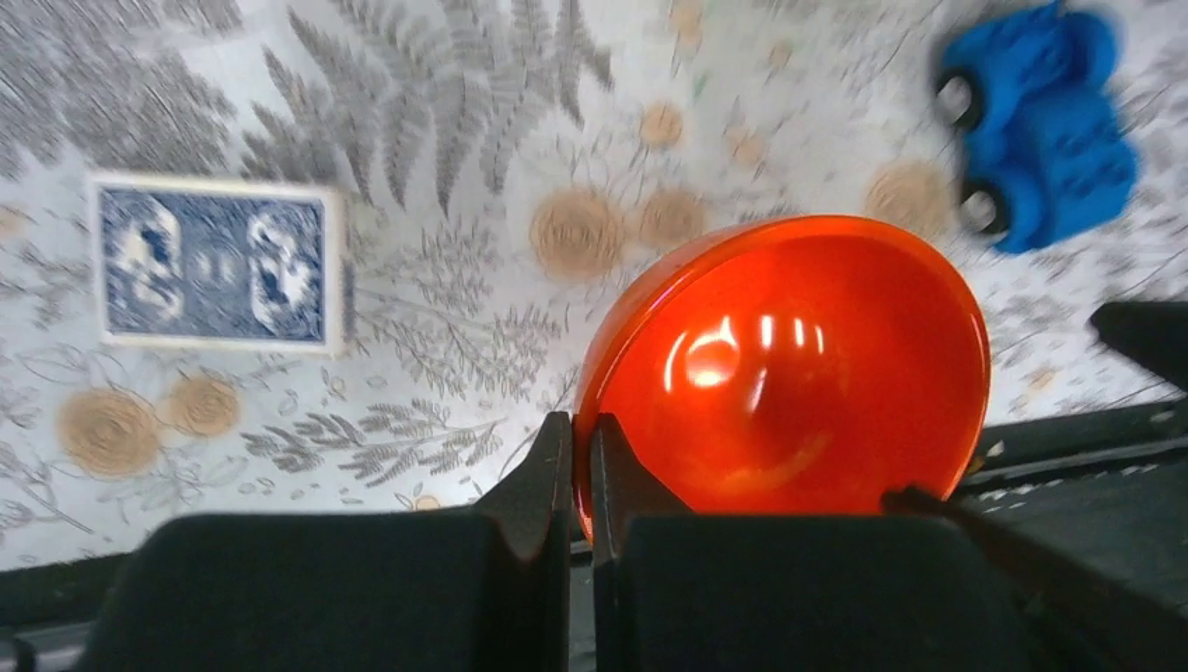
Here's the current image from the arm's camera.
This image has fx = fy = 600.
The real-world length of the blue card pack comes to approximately 91 millimetres.
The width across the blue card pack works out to 63 millimetres.
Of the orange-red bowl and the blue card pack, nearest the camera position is the orange-red bowl.
